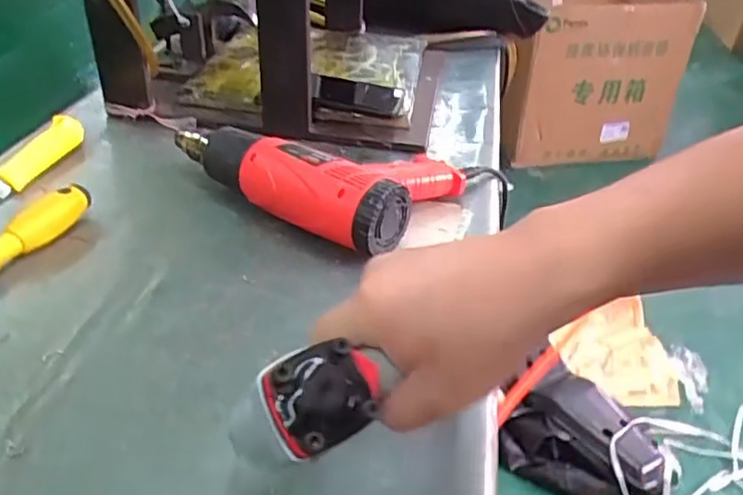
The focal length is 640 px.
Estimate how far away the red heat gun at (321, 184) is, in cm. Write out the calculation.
Opposite edges: (174, 143), (465, 189)
Physical span ≈ 30.0 cm
Span in pixels = √((465 - 174)² + (189 - 143)²) = 295 px
Depth = focal length · physical span / span in pixels = 640 · 30.0 / 295 = 65.1 cm
